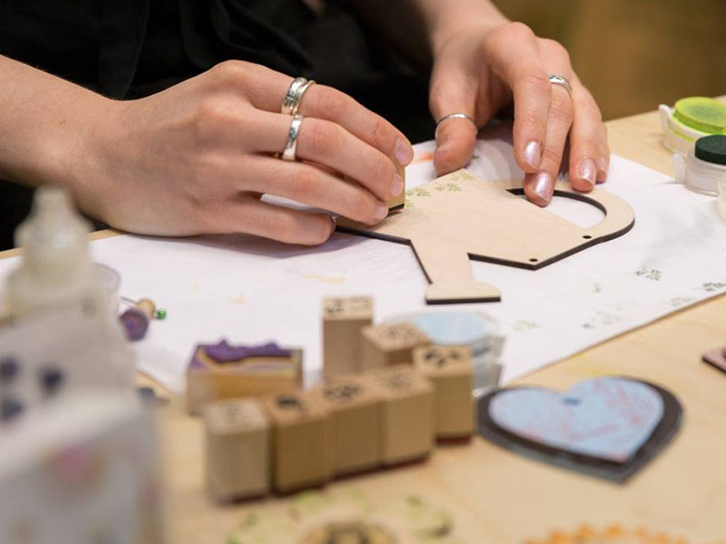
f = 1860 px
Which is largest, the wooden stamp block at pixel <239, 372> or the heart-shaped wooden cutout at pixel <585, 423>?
The heart-shaped wooden cutout.
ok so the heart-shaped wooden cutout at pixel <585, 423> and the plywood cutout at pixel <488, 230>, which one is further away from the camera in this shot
The plywood cutout.
